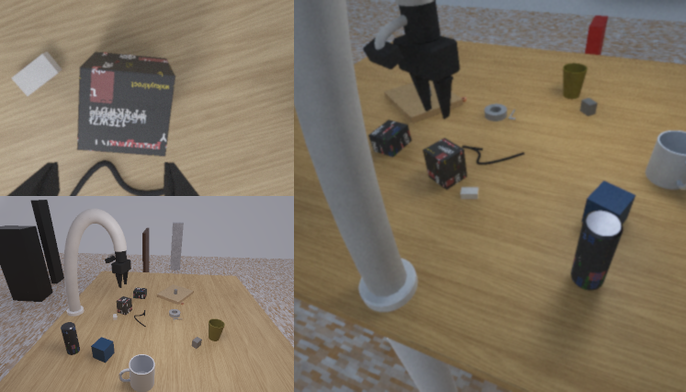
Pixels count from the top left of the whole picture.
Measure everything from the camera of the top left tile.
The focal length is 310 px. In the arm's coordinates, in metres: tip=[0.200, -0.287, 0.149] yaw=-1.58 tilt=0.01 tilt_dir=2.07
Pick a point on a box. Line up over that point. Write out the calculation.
Box: pixel (125, 104)
Going straight down, the gripper lands at: (122, 113)
Gap right in the image ≈ 0.003 m
Gap up in the image ≈ 0.006 m
Image right, in the arm's axes = (cos(yaw), sin(yaw)) = (cos(-1.58), sin(-1.58)) = (-0.009, -1.000)
Image up, in the arm's axes = (-sin(yaw), cos(yaw)) = (1.000, -0.009)
Move = gap right · image right + gap up · image up = 0.003 · (-0.009, -1.000) + 0.006 · (1.000, -0.009) = (0.006, -0.003) m
New position = tip + move = (0.200, -0.287) + (0.006, -0.003) = (0.206, -0.290) m
Length of the move = √(0.006² + (-0.003)²) = 0.007 m
Already lined up (within 0.02 m)? 0.007 < 0.02, so yes
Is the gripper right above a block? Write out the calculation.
Block: pixel (37, 73)
Going straight down, the gripper lands at: (122, 113)
Gap right in the image ≈ -0.075 m
Gap up in the image ≈ 0.013 m
Image right, in the arm's axes = (cos(yaw), sin(yaw)) = (cos(-1.58), sin(-1.58)) = (-0.009, -1.000)
Image up, in the arm's axes = (-sin(yaw), cos(yaw)) = (1.000, -0.009)
Move = gap right · image right + gap up · image up = -0.075 · (-0.009, -1.000) + 0.013 · (1.000, -0.009) = (0.014, 0.075) m
New position = tip + move = (0.200, -0.287) + (0.014, 0.075) = (0.214, -0.212) m
Length of the move = √(0.014² + 0.075²) = 0.076 m
Lined up (within 0.02 m)? 0.076 ≥ 0.02, so no
